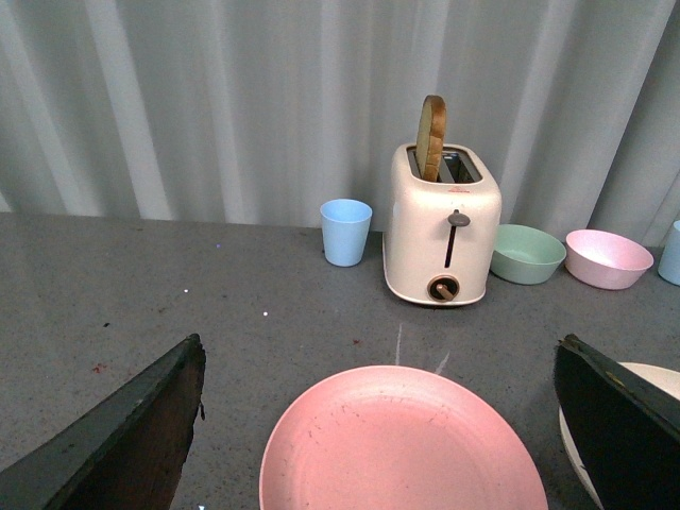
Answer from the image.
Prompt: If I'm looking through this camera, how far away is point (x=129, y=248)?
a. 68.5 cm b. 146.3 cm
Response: a

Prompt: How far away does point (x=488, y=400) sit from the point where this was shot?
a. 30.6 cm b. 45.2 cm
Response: b

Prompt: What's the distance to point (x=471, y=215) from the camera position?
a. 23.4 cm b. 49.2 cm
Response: b

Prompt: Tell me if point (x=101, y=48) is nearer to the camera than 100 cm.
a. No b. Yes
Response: b

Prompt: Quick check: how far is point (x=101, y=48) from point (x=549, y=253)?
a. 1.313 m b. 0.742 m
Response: b

